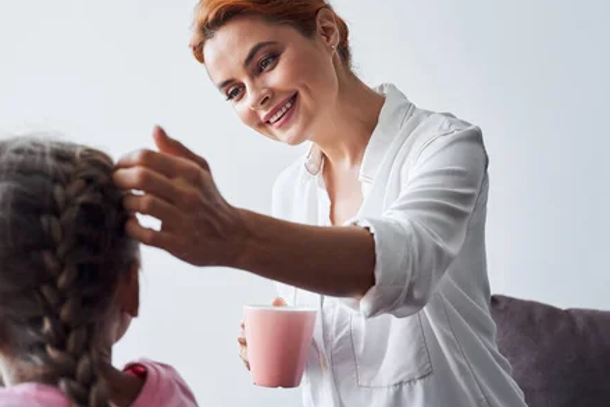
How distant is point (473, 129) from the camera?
1.16m

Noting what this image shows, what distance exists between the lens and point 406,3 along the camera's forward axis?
6.70ft

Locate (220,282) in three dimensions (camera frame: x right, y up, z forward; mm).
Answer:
(-223, -209, 2209)

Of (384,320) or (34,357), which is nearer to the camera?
(34,357)

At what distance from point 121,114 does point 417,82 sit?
32.9 inches

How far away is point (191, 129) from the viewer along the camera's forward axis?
225 centimetres

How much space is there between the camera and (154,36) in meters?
2.30

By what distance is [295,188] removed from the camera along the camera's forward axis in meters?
1.54

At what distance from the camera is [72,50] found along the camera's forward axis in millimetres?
2393

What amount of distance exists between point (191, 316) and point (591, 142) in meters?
1.09

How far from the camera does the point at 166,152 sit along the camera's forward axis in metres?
0.79

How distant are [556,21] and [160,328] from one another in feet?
4.15

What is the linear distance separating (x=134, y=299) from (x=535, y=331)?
1.11 meters

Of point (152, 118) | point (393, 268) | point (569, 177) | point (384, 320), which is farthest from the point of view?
point (152, 118)

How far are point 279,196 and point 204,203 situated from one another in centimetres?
83

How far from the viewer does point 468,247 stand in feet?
4.01

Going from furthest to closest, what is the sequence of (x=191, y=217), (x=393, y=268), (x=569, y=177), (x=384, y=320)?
(x=569, y=177) > (x=384, y=320) > (x=393, y=268) > (x=191, y=217)

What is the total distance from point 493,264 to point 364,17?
2.21 feet

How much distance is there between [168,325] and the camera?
2.27m

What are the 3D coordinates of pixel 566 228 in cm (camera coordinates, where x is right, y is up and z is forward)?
(58, -6, 191)

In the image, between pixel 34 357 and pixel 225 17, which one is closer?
pixel 34 357

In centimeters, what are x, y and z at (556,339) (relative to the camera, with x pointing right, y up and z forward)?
(51, -28, 171)

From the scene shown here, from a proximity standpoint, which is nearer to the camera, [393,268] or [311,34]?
[393,268]
